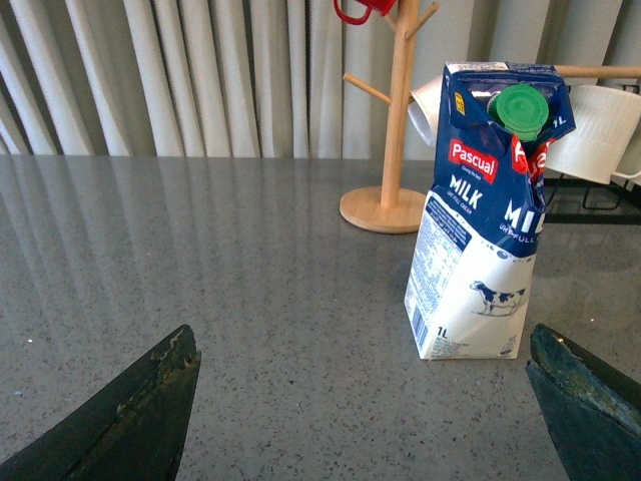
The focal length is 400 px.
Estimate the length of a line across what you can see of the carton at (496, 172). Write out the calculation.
Real size ≈ 20.0 cm
Edge pixels: (465, 358), (515, 64)
Size in pixels = √((515 − 465)² + (358 − 64)²) = 298 px
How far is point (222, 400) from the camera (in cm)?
26.5
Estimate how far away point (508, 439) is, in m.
0.244
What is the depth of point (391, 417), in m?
0.256
